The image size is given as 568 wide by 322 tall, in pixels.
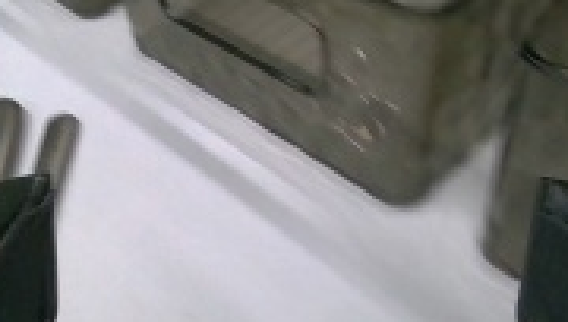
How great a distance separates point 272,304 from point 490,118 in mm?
100

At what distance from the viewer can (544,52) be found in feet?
0.541

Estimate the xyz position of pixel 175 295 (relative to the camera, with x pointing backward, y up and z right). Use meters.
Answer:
(-0.210, -0.041, -0.034)

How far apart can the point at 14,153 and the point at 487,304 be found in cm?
17.5

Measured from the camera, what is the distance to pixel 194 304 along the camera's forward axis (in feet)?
0.680

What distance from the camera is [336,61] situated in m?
0.207

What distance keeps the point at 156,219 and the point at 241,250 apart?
0.033m

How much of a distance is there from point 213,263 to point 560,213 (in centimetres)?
14.1

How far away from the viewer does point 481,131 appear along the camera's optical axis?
241 millimetres

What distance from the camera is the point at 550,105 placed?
165 millimetres

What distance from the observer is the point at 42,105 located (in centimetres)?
27.8

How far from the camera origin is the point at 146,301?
0.685 feet

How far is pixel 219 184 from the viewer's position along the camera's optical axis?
0.241 meters

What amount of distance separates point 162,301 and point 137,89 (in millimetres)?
105

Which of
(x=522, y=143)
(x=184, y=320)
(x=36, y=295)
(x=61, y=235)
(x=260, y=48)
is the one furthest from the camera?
(x=260, y=48)

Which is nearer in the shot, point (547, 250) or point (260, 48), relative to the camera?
point (547, 250)

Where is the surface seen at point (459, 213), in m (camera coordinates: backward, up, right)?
(-0.227, -0.017, 0.056)

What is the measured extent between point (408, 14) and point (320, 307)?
0.087 meters

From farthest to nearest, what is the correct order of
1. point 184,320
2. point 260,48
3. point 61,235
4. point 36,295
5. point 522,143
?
point 260,48
point 61,235
point 184,320
point 522,143
point 36,295

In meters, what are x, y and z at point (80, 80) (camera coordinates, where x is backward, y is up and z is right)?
(-0.288, 0.035, -0.088)

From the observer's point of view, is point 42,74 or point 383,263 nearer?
point 383,263

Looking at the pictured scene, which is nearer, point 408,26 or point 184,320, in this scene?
point 408,26

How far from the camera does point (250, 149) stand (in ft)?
0.827
